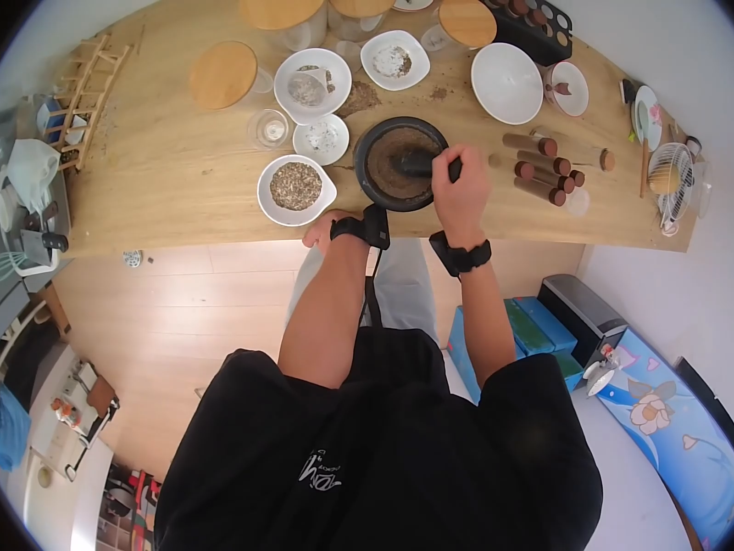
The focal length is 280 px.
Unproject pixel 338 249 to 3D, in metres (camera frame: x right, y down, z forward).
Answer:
(-0.038, -0.034, 0.378)

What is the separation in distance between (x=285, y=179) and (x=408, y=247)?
1.565ft

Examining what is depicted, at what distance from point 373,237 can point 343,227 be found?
2.10 inches

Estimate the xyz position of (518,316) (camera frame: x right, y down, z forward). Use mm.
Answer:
(948, 261, 1579)

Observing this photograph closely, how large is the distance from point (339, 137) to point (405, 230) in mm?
210

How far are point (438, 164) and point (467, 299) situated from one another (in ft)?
0.624

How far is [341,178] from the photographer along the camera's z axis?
45.3cm

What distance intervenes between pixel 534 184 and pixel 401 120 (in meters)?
0.302

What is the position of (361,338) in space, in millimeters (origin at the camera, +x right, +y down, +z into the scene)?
(-9, 109, 480)

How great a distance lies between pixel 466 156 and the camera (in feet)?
0.986

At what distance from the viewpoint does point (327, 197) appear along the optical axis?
0.421m

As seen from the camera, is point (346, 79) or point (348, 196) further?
point (348, 196)

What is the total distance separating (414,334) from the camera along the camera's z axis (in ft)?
1.752

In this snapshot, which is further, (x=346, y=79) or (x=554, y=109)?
(x=554, y=109)

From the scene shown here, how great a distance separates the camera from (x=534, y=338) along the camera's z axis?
1363 millimetres

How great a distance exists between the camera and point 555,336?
4.376ft

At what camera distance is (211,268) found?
4.369 ft

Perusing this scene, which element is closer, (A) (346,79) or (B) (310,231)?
(A) (346,79)

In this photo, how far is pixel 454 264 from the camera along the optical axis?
0.382 metres

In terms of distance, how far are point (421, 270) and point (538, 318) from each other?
1.262 m

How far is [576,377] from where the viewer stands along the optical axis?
3.795 feet
